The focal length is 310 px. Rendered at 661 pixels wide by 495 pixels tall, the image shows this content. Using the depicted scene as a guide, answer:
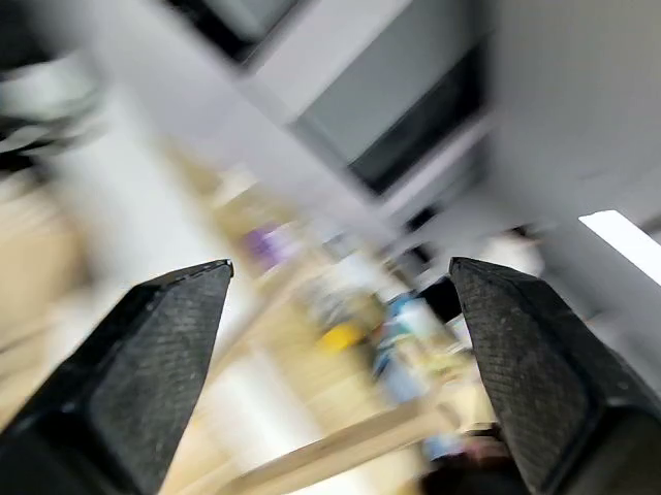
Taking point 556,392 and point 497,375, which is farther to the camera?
point 497,375

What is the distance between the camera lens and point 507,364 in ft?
0.229

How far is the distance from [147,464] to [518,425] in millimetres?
75

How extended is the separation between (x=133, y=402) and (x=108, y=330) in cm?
1.4

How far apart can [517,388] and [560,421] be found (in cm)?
1.3

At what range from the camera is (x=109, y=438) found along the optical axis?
0.050m

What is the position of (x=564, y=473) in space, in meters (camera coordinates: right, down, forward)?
(0.038, 0.036, 0.052)

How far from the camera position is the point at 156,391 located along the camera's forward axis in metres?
0.063

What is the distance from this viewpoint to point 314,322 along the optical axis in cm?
80.4

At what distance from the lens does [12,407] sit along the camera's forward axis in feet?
0.788

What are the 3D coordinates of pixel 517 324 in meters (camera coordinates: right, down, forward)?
(0.038, 0.014, 0.066)

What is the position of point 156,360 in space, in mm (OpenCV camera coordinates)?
(-36, 21, 63)

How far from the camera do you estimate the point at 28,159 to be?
1.444 ft

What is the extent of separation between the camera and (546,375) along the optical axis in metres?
0.057

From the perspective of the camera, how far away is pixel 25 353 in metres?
0.276

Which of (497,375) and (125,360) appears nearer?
(125,360)

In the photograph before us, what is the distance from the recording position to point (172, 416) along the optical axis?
0.225ft

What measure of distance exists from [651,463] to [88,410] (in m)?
0.081

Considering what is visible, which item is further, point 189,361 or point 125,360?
point 189,361
